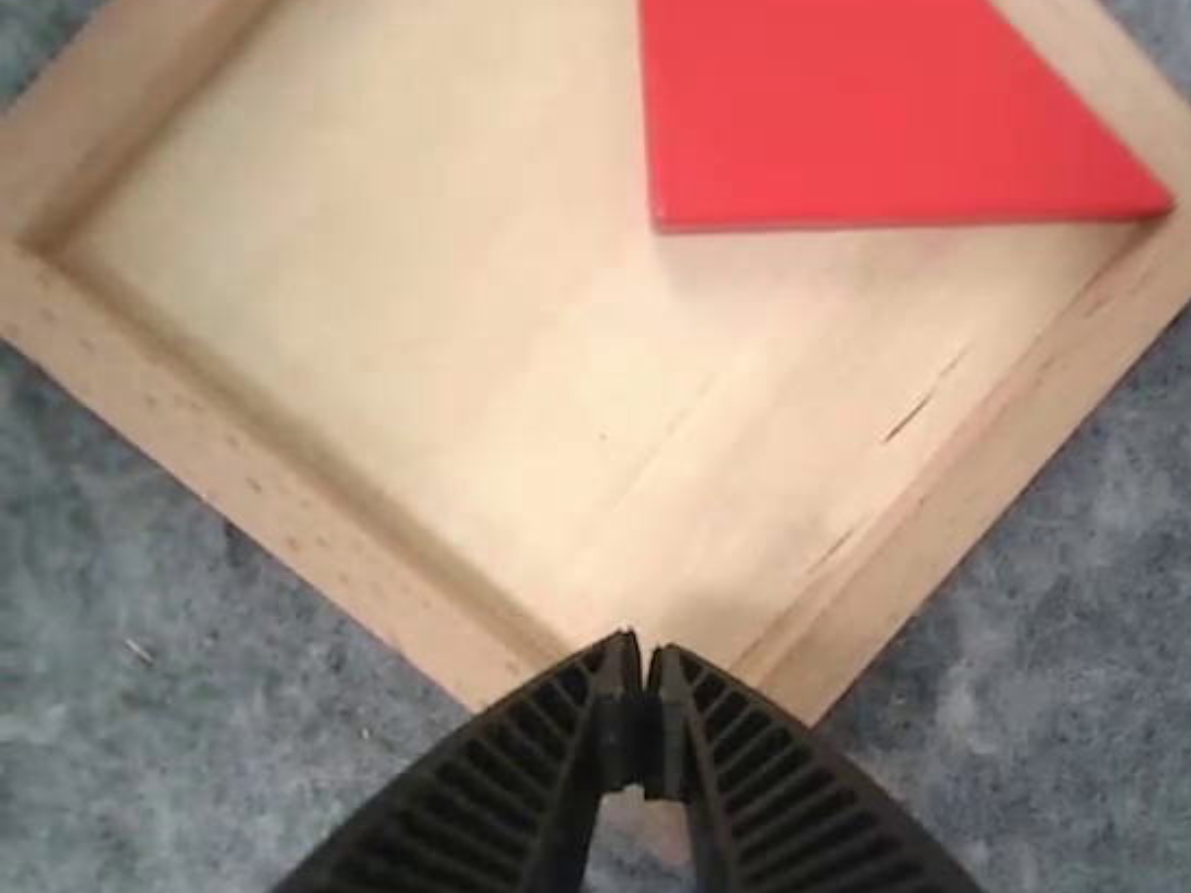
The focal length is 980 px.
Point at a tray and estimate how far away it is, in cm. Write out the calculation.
Pixel: (240, 480)
Opposite edges: (25, 355), (1139, 355)
Apparent size = 1139 − 25 = 1114 px
Physical size ≈ 14.1 cm
Depth = focal length × physical size / apparent size = 980 × 14.1 / 1114 = 12.4 cm
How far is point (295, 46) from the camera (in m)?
0.123
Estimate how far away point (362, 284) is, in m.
0.127
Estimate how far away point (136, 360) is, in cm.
11.9
